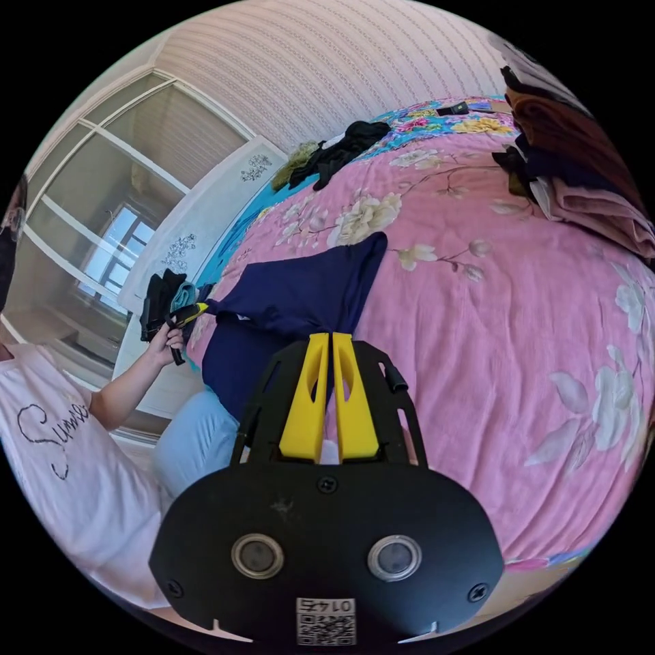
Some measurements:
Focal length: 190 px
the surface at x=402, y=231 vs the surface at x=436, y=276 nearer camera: the surface at x=436, y=276
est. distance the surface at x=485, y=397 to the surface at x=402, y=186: 38.2 centimetres
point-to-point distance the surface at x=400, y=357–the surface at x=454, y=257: 13.4 centimetres
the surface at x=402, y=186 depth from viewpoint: 29.3 centimetres
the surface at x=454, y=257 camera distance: 18.2 centimetres
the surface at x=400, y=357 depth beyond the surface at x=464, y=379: 4.4 centimetres
